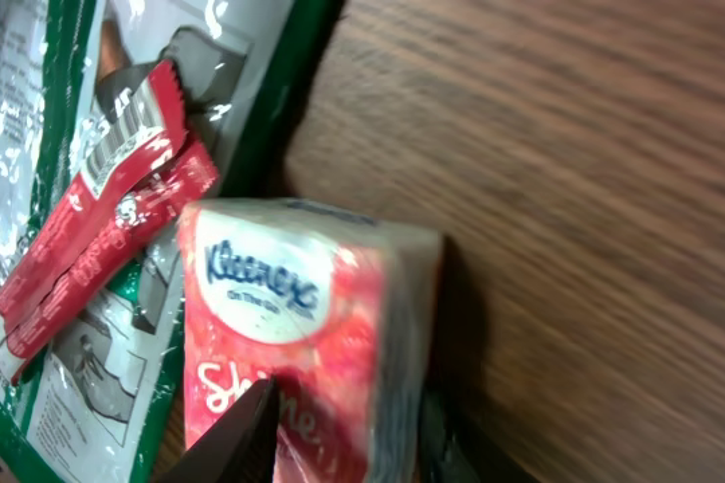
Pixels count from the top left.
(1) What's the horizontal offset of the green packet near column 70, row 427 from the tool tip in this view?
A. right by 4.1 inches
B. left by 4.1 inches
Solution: B. left by 4.1 inches
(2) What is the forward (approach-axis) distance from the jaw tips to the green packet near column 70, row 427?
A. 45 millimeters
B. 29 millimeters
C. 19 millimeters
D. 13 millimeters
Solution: A. 45 millimeters
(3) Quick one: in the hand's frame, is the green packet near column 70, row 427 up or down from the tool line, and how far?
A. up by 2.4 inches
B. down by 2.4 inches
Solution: B. down by 2.4 inches
